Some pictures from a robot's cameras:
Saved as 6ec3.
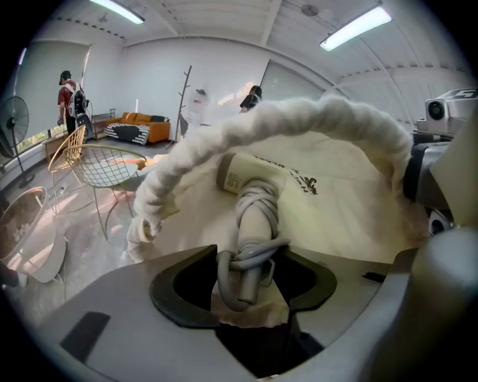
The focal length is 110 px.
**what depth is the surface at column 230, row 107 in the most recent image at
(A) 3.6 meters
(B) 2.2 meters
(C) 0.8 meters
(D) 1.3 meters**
B

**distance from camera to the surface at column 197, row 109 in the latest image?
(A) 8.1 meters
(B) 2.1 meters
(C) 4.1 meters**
B

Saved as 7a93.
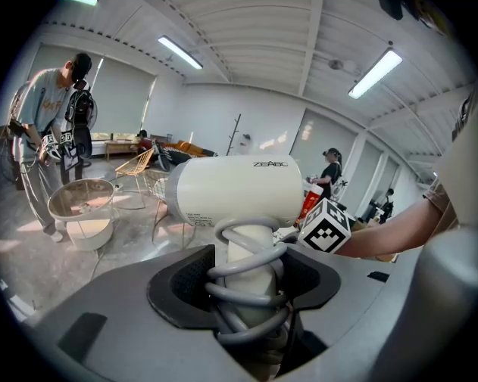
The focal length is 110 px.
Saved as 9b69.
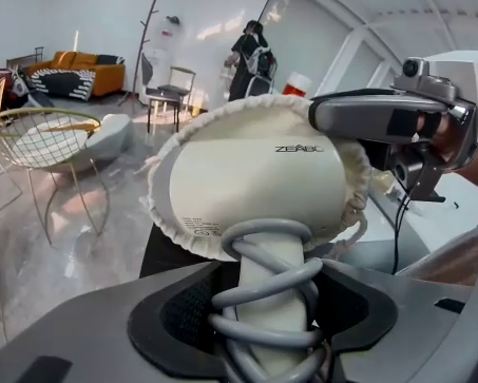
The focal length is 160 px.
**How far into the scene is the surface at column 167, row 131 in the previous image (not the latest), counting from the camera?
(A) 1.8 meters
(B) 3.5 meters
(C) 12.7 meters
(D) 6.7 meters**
B

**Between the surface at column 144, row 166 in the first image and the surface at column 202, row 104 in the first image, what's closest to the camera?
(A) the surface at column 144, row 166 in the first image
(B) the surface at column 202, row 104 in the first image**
A

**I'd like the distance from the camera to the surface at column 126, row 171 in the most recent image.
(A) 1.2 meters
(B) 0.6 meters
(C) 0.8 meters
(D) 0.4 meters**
A

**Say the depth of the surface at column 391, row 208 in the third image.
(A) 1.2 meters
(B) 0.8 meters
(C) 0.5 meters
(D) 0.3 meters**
C

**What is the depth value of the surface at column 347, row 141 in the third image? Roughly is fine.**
0.1 meters.

